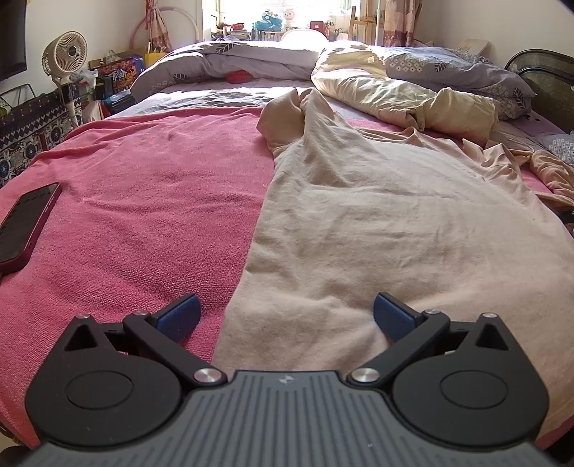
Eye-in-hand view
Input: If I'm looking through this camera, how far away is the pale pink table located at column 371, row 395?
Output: Pale pink table not visible
